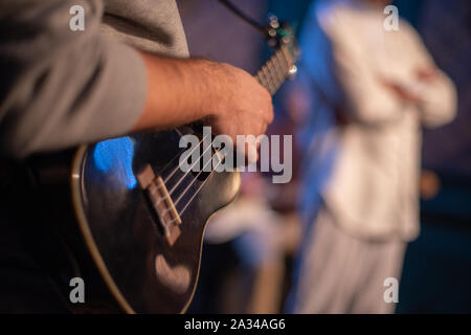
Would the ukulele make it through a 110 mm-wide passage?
No.
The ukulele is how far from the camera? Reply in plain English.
It's about 627 mm away.
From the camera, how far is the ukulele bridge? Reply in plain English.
I'd estimate 649 mm.
